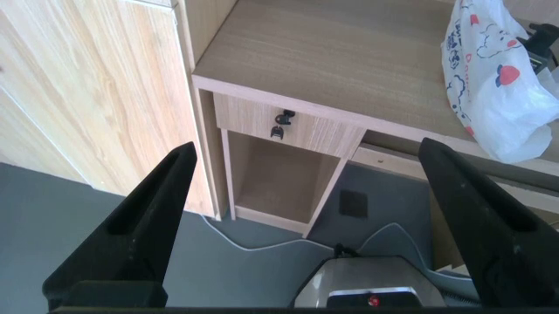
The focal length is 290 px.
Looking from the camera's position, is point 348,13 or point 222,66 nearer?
point 222,66

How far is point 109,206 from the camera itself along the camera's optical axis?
109.7 cm

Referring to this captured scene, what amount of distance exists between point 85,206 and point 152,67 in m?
0.857

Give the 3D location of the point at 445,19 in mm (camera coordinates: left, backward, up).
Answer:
(-401, -683, 352)

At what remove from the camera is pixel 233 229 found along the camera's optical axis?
108.9 centimetres

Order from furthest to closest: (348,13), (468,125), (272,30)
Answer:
(348,13) > (272,30) > (468,125)

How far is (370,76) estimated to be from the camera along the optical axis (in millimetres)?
535

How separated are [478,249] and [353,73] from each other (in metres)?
0.491

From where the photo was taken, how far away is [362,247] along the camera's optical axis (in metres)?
1.088

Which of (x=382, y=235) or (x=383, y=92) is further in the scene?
(x=382, y=235)

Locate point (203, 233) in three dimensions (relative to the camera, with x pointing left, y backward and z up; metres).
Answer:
(0.284, -1.073, -0.258)

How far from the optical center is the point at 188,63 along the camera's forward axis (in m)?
0.483

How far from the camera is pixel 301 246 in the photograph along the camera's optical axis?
1075 millimetres

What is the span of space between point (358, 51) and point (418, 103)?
6.45 inches

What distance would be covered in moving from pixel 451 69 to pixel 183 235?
968 mm

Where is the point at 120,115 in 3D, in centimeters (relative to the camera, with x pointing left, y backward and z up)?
(35.7, -63.5, 11.0)

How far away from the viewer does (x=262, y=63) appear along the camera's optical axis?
20.54 inches

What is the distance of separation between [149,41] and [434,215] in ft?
3.791

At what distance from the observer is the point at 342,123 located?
1.691 ft

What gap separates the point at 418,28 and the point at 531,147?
0.365m

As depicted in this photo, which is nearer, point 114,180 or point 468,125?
point 468,125

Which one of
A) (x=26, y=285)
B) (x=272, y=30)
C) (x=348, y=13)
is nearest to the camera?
(x=272, y=30)

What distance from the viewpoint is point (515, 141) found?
0.413m
